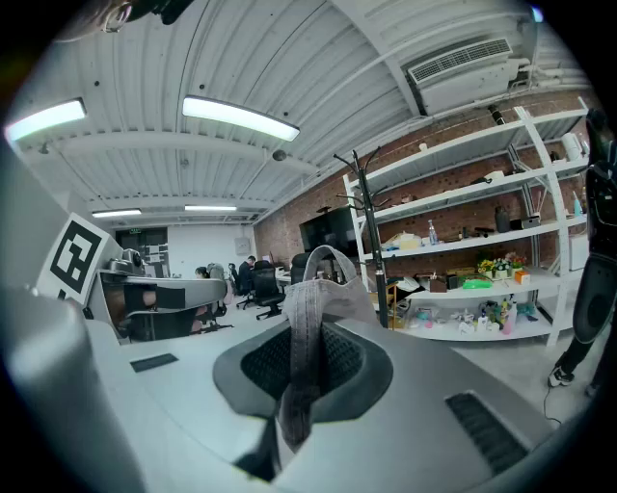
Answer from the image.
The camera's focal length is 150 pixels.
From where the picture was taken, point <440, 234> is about 5 feet away.
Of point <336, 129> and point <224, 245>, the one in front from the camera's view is point <336, 129>.
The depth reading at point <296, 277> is 6 feet.
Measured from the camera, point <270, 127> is 4 feet away.
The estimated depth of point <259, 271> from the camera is 9 feet.
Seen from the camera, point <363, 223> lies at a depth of 6 feet.
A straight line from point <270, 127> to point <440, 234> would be 7 feet long.
